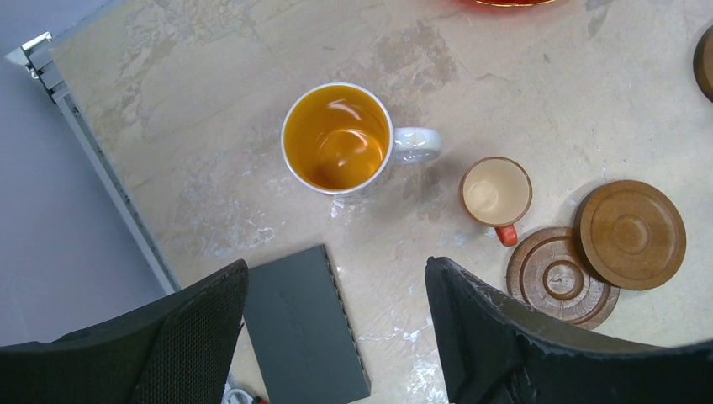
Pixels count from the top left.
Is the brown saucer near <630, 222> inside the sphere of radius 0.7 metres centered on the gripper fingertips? yes
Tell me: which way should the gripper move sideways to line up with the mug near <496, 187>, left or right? right
